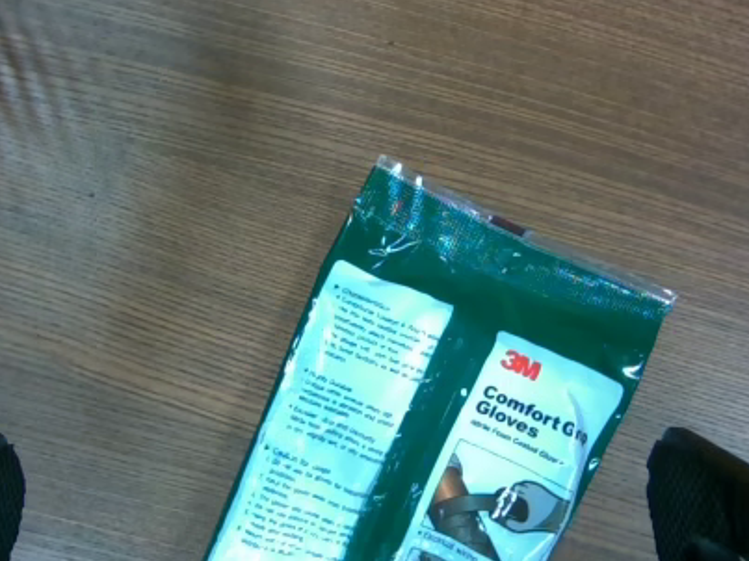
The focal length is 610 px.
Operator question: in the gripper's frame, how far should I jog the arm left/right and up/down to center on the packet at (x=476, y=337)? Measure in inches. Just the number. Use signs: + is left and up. -2.2, -2.5
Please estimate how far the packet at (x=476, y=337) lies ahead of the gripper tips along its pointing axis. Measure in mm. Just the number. 132
